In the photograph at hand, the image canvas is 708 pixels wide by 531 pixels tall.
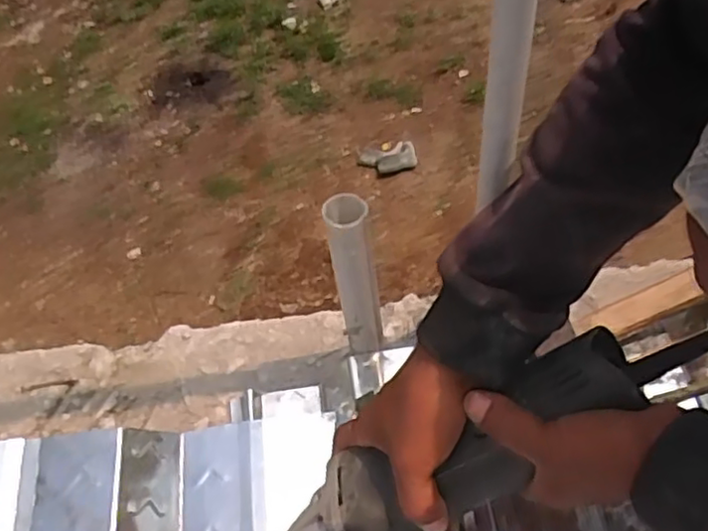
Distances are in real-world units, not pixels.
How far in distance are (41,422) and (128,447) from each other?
141 millimetres

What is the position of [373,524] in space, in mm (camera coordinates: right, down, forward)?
(13, 163, 417)

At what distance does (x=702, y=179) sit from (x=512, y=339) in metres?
0.18

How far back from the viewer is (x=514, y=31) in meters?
0.34

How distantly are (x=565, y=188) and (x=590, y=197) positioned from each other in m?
0.01

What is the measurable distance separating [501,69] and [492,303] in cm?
13.0

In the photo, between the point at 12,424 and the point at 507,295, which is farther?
the point at 12,424

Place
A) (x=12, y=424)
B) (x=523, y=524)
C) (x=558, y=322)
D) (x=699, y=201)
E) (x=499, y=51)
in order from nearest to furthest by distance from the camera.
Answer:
1. (x=699, y=201)
2. (x=499, y=51)
3. (x=558, y=322)
4. (x=523, y=524)
5. (x=12, y=424)

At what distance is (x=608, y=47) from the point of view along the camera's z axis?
347mm

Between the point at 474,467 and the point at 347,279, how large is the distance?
174 millimetres

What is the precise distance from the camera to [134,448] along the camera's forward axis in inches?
21.23

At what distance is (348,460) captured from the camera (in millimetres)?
453

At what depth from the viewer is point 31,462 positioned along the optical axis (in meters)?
0.52

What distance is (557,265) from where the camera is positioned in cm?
37.0

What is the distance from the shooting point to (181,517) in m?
0.54

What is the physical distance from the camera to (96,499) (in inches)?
20.23

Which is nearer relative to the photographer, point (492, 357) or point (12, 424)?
point (492, 357)

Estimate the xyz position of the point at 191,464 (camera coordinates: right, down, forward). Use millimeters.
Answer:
(-133, 165, 557)

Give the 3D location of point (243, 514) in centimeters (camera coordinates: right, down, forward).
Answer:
(-8.6, 19.6, 52.9)

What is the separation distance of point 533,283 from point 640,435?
9.9cm

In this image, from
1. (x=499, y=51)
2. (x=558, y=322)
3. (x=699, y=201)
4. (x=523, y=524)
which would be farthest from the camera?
(x=523, y=524)

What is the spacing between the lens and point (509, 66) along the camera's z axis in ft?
1.18

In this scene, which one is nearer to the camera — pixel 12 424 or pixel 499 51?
pixel 499 51
